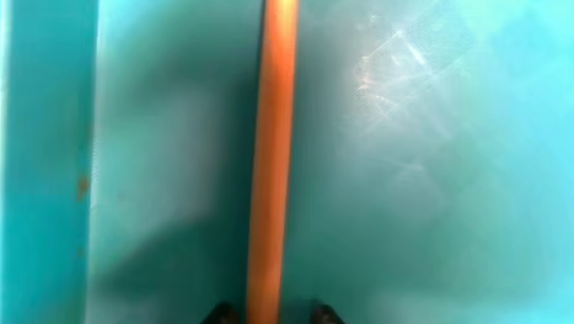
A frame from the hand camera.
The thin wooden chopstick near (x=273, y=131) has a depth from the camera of 8.3 centimetres.
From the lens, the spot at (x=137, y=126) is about 8.8 centimetres away.
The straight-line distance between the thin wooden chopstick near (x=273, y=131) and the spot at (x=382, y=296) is 4.7 centimetres.
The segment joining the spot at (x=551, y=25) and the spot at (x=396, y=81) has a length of 3.5 centimetres.
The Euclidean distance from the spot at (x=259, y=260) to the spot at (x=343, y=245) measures 2.1 centimetres.
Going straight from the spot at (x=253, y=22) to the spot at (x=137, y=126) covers 3.4 centimetres.
